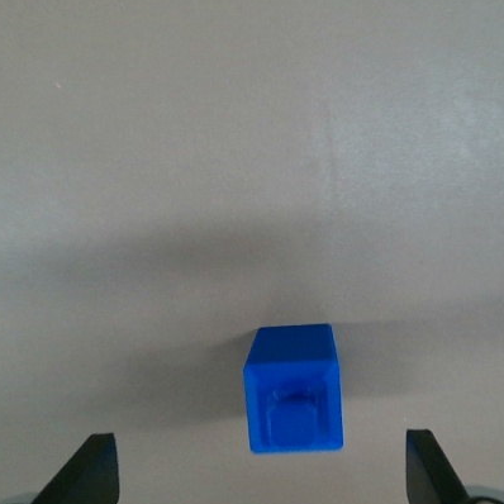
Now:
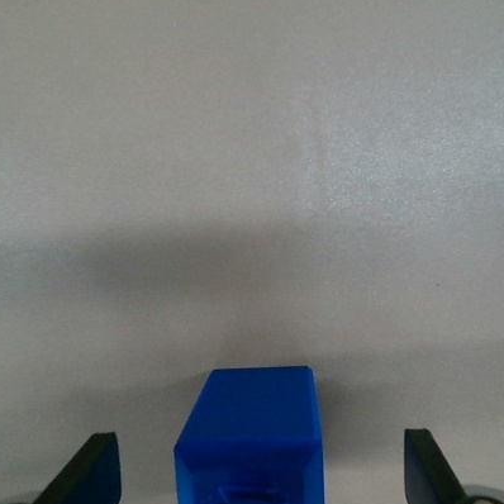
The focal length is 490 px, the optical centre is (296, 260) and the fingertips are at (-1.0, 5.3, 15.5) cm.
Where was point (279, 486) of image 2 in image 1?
[312, 390]
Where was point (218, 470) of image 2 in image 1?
[273, 380]
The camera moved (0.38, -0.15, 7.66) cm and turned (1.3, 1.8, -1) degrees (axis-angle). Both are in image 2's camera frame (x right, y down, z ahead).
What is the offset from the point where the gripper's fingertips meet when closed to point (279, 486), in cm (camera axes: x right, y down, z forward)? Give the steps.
In image 1: (312, 390)
Lens distortion: small
Without the rotation = (312, 390) rotated by (-1.3, -1.8, 1) degrees = (294, 402)
Shift in y = 402 − 486 = -84 px
Pixels from centre = 402 − 260 = 142 px
Depth = (focal length × move down − pixels from centre × move ahead) ÷ shift = (490 × (-0.15) − 142 × 7.66) ÷ (-84) = (-73.5 − 1087.72) ÷ (-84) = -1161.22 ÷ (-84) = 13.8 cm
Right of the camera = (x − centre x) × depth ÷ focal length = (279 − 296) × 13.8 ÷ 490 = -0.5 cm
Down from the camera = (y − centre y) × depth ÷ focal length = (486 − 260) × 13.8 ÷ 490 = 6.4 cm
Offset = (right, down, depth) − fingertips = (-0.5, 6.4, 13.8) − (-1.0, 5.3, 15.5) = (0.5, 1.1, -1.7) cm
Would the fingertips close on that exact spot? yes
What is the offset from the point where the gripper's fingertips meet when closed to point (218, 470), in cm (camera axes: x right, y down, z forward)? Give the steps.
In image 1: (273, 380)
Lens distortion: small
Without the rotation = (273, 380) rotated by (-1.3, -1.8, 1) degrees = (255, 392)
Shift in y = 392 − 470 = -78 px
Pixels from centre = 392 − 260 = 132 px
Depth = (focal length × move down − pixels from centre × move ahead) ÷ shift = (490 × (-0.15) − 132 × 7.66) ÷ (-78) = (-73.5 − 1011.12) ÷ (-78) = -1084.62 ÷ (-78) = 13.9 cm
Right of the camera = (x − centre x) × depth ÷ focal length = (218 − 296) × 13.9 ÷ 490 = -2.2 cm
Down from the camera = (y − centre y) × depth ÷ focal length = (470 − 260) × 13.9 ÷ 490 = 6.0 cm
Offset = (right, down, depth) − fingertips = (-2.2, 6.0, 13.9) − (-1.0, 5.3, 15.5) = (-1.2, 0.7, -1.6) cm
Would the fingertips close on that exact spot? yes
